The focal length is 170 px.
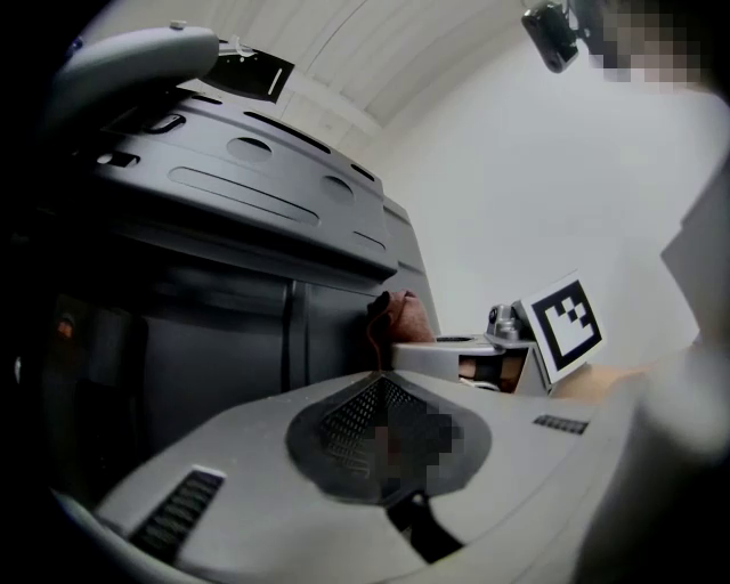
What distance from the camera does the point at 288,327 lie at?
139 millimetres

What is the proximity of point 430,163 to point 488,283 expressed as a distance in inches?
23.93

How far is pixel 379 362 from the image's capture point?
0.488 ft

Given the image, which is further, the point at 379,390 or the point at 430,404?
the point at 379,390

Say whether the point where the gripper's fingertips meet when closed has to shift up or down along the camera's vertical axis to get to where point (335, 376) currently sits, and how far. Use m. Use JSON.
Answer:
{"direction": "down", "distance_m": 0.028}

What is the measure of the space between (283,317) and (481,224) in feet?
1.967

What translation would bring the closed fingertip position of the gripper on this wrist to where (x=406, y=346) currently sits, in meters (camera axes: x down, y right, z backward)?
(-0.003, 0.023, -0.037)

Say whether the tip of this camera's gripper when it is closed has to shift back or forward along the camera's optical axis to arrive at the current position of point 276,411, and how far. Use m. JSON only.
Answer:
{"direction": "back", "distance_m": 0.049}

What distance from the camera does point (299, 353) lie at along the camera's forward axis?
137 millimetres

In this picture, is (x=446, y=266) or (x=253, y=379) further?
(x=446, y=266)

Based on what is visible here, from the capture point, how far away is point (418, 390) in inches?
3.16

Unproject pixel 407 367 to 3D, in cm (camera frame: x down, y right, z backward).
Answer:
(6.8, 3.2, -14.1)

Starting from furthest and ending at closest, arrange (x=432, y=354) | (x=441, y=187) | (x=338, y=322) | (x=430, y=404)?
1. (x=441, y=187)
2. (x=338, y=322)
3. (x=432, y=354)
4. (x=430, y=404)

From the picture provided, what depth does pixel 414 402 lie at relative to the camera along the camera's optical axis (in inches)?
2.99

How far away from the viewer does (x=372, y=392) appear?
9.4 centimetres

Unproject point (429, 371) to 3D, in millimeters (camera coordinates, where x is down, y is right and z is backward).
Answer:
(67, 47, -129)

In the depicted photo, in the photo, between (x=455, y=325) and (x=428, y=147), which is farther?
(x=428, y=147)

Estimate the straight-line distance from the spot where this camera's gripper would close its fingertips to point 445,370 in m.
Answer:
0.053

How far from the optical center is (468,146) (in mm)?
520

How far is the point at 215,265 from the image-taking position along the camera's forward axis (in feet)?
0.374

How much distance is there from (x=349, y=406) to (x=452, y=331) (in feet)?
1.693

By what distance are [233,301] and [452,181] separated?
763 mm

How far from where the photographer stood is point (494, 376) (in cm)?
11.3

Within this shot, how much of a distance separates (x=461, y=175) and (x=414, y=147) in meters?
0.397

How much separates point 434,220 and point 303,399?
701 millimetres

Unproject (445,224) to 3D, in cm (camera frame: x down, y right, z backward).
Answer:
(-24.4, 27.4, -58.6)

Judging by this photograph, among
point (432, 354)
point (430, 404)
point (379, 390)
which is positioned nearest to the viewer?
point (430, 404)
